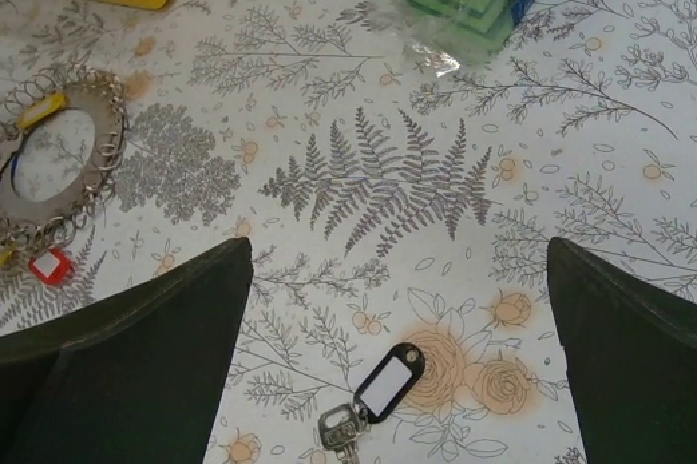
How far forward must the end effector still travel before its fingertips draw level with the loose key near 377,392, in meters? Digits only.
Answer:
0.014
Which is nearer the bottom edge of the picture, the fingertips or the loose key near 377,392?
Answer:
the loose key near 377,392
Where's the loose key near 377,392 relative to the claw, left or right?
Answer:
left
